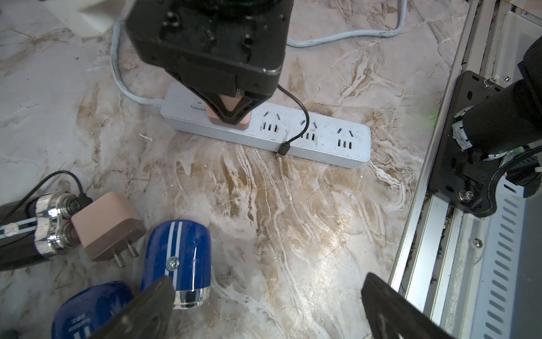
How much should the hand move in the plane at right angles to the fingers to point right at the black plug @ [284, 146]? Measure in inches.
right 0.7 inches, up 0.9 inches
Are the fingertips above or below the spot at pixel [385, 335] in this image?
above
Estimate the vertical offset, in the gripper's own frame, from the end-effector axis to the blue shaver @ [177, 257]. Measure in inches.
down 1.6 inches
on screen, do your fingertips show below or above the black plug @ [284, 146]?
below
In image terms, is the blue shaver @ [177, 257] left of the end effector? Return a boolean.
true
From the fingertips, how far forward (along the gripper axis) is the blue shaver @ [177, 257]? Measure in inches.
about 2.0 inches
